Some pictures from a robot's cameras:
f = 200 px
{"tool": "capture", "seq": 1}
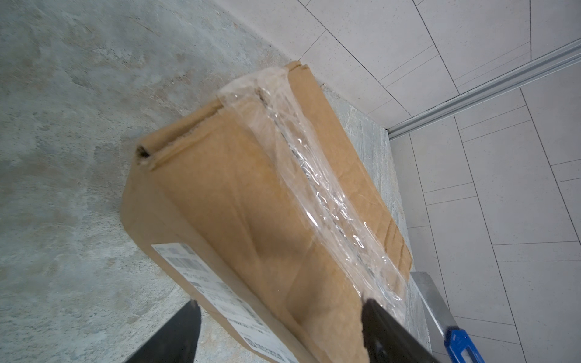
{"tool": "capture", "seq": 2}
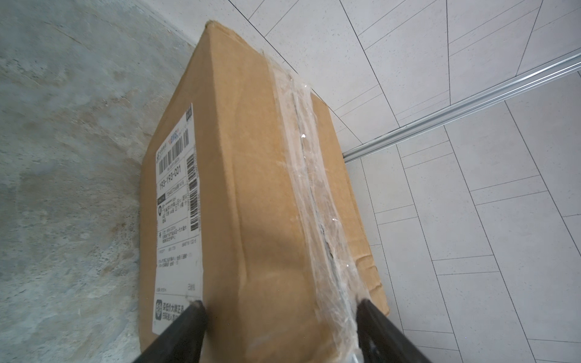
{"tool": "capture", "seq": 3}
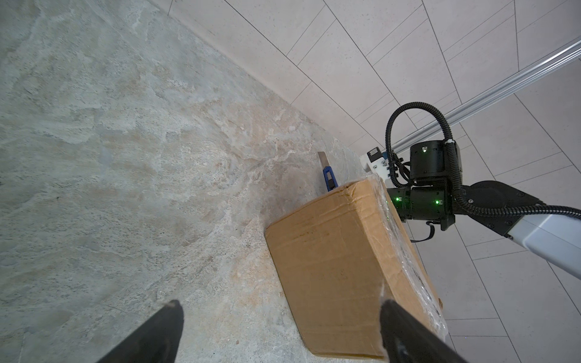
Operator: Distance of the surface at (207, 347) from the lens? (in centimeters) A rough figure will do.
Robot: Estimated at 20 cm.
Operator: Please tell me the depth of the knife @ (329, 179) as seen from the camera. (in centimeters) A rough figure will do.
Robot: Roughly 53 cm.
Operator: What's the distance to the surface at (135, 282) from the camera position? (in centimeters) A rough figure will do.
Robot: It's roughly 18 cm from the lens.
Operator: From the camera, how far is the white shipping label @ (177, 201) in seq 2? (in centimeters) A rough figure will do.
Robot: Approximately 12 cm.
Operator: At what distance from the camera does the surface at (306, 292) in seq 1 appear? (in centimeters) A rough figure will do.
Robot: It's 10 cm away.
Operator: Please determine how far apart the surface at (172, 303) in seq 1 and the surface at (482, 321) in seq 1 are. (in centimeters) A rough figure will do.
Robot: I get 74 cm.
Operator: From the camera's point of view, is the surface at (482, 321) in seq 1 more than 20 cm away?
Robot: Yep.
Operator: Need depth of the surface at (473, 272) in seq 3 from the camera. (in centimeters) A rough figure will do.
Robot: Roughly 60 cm.
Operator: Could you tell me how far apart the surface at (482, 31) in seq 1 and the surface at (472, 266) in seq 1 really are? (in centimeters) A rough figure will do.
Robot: About 52 cm.
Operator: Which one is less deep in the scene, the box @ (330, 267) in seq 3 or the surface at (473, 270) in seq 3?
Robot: Looks like the box @ (330, 267) in seq 3.
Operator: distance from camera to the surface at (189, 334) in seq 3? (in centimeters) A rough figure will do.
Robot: 20 cm.
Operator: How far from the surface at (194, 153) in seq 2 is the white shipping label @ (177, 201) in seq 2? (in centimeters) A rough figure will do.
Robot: Around 3 cm, point to point.
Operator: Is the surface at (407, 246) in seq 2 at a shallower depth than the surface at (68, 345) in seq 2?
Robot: Nope.
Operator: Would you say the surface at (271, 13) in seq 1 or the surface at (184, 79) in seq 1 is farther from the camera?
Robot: The surface at (271, 13) in seq 1, by depth.
